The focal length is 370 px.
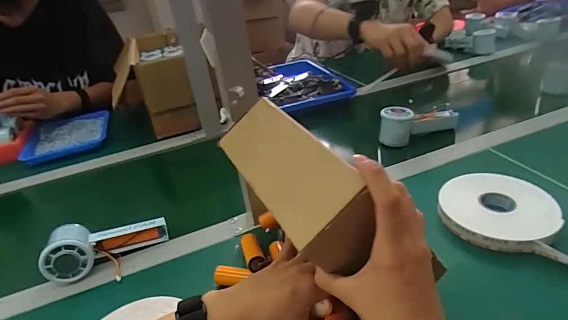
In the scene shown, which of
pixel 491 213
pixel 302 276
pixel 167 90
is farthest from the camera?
pixel 167 90

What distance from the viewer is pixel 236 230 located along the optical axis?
51.4cm

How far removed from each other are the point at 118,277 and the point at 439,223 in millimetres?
419

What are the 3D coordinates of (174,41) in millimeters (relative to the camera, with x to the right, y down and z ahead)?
(-312, -336, 1046)

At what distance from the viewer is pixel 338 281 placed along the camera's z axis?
276 millimetres

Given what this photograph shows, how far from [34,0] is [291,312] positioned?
95.4 centimetres

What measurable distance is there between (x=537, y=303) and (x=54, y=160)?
0.867 meters

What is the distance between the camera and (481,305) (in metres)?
0.439

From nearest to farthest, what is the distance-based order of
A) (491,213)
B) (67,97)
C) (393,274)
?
(393,274) < (491,213) < (67,97)

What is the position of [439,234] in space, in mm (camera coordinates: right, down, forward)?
(205, 99, 485)

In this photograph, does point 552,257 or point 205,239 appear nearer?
point 552,257

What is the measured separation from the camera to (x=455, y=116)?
68.2 centimetres

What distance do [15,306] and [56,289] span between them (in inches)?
1.75

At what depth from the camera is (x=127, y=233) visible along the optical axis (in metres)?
0.500

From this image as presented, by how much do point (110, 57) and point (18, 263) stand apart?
22.85 inches

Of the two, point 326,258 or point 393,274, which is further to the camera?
point 326,258

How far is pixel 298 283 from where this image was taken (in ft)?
1.083

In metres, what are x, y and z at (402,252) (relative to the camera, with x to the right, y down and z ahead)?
(0.079, 0.061, 0.245)

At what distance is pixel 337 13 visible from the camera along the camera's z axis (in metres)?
0.888

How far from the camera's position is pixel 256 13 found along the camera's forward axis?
248.4 cm

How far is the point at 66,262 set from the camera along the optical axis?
454mm

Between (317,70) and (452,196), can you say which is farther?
(317,70)

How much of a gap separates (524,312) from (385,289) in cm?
26.9
